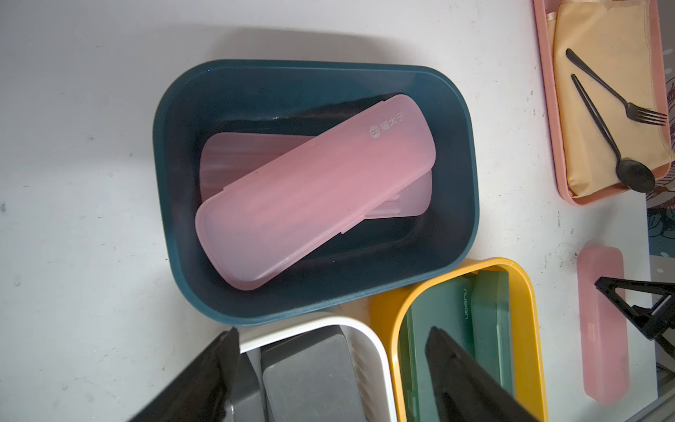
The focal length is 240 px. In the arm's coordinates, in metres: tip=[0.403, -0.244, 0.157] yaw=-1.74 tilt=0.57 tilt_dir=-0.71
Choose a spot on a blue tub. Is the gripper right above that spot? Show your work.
Blue tub: pixel (233, 95)
Spot straight below the gripper: (287, 264)
Offset right in the picture ≈ -0.045 m
Offset up in the picture ≈ 0.130 m
Picture right, in the arm's axes = (cos(yaw), sin(yaw)) = (cos(-1.74), sin(-1.74)) = (-0.168, -0.986)
Picture up, in the arm's axes = (-sin(yaw), cos(yaw)) = (0.986, -0.168)
Move = offset right × picture right + offset up × picture up = -0.045 × (-0.168, -0.986) + 0.130 × (0.986, -0.168) = (0.136, 0.023) m
Goal = tip + move = (0.403, -0.244) + (0.136, 0.023) = (0.539, -0.221) m
Length of the move = √(0.136² + 0.023²) = 0.138 m
Lined up (within 0.02 m)? 0.138 ≥ 0.02, so no
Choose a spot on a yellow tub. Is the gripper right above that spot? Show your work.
Yellow tub: pixel (521, 298)
Spot straight below the gripper: (287, 264)
Offset right in the picture ≈ 0.229 m
Offset up in the picture ≈ -0.037 m
Picture right, in the arm's axes = (cos(yaw), sin(yaw)) = (cos(-1.74), sin(-1.74)) = (-0.168, -0.986)
Picture up, in the arm's axes = (-sin(yaw), cos(yaw)) = (0.986, -0.168)
Move = offset right × picture right + offset up × picture up = 0.229 × (-0.168, -0.986) + (-0.037) × (0.986, -0.168) = (-0.075, -0.220) m
Goal = tip + move = (0.403, -0.244) + (-0.075, -0.220) = (0.328, -0.464) m
Length of the move = √((-0.075)² + (-0.220)²) = 0.232 m
Lined up (within 0.02 m)? 0.232 ≥ 0.02, so no
